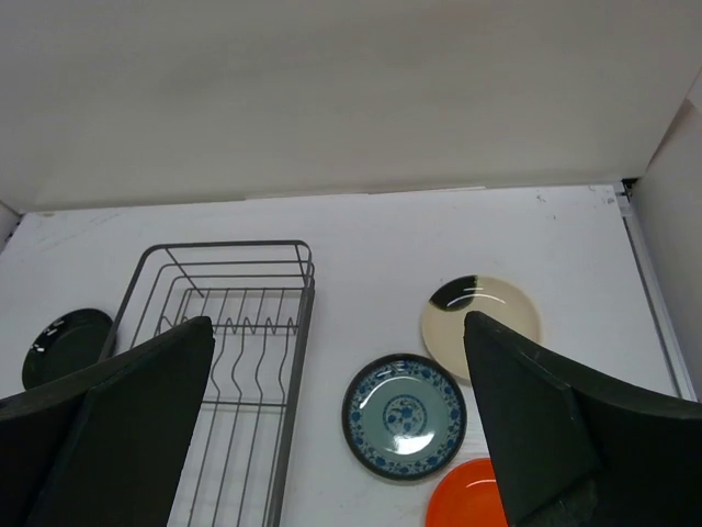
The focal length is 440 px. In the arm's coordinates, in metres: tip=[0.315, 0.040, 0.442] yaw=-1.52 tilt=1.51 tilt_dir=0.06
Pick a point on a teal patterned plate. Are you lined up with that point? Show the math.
Teal patterned plate: at (403, 414)
Going straight down, the gripper lands at: (415, 502)
Gap right in the image ≈ -0.006 m
Gap up in the image ≈ 0.096 m
Image right, in the arm's axes = (cos(yaw), sin(yaw)) = (cos(-1.52), sin(-1.52)) = (0.051, -0.999)
Image up, in the arm's axes = (-sin(yaw), cos(yaw)) = (0.999, 0.051)
Move = gap right · image right + gap up · image up = -0.006 · (0.051, -0.999) + 0.096 · (0.999, 0.051) = (0.096, 0.011) m
Goal = tip + move = (0.315, 0.040) + (0.096, 0.011) = (0.411, 0.051) m
Distance to move = √(0.096² + 0.011²) = 0.097 m
Lined up (within 0.02 m)? 0.097 ≥ 0.02, so no
